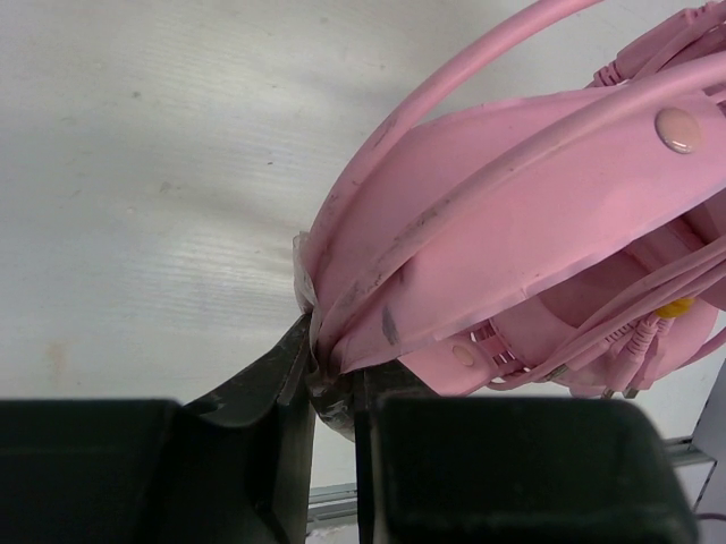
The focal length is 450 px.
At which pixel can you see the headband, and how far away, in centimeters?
[511, 217], 9.3 centimeters

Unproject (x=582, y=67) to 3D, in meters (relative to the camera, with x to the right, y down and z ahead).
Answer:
(0.164, -0.151, 0.318)

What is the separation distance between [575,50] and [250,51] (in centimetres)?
23.1

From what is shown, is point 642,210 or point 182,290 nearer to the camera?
point 642,210

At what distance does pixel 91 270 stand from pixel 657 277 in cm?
24.8

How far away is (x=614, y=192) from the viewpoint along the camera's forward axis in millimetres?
95

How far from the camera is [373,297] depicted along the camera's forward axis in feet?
0.327

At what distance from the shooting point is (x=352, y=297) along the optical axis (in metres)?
0.099

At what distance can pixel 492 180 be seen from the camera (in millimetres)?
93

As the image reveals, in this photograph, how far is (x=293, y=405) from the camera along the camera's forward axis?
0.283 feet

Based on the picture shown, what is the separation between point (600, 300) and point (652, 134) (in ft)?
0.272

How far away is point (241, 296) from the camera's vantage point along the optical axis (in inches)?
10.33

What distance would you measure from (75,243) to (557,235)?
0.220m

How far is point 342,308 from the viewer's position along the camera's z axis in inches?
3.99

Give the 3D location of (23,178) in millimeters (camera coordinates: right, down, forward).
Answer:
(-152, -45, 202)

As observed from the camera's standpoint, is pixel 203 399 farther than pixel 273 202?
No

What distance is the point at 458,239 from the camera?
94 mm

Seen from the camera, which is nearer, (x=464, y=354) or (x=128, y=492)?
(x=128, y=492)
